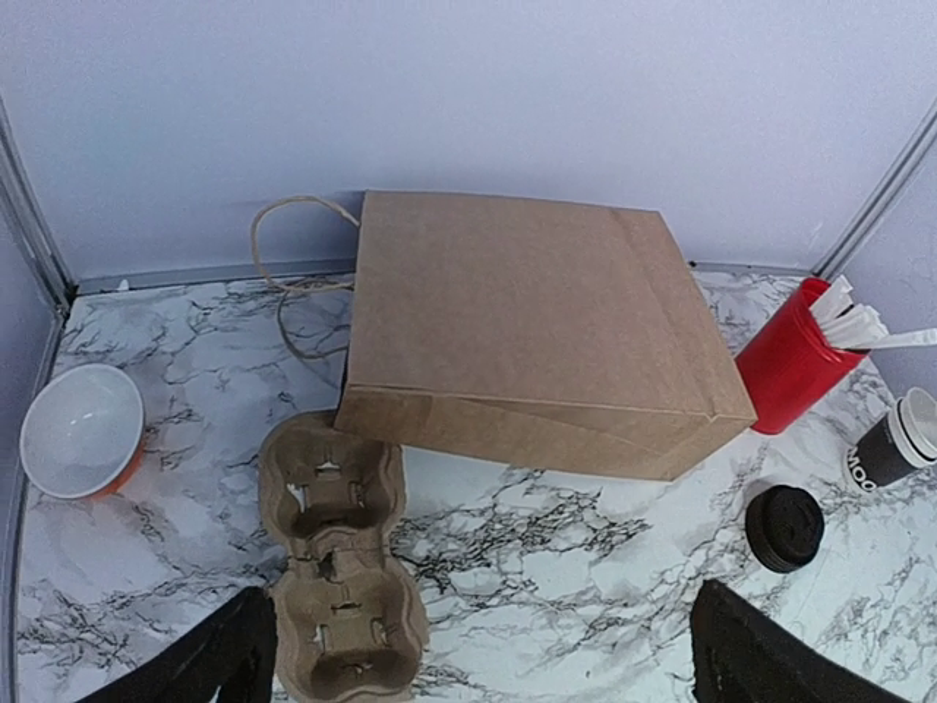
(1) A puck slides from the black lid horizontally toward the left border of the image. Will it go over the image's central vertical line?
Solution: Yes
(2) Say someone nudges the orange-rimmed bowl near <82, 425> straight away from the middle of the picture. Would it slide left or right?
Solution: Left
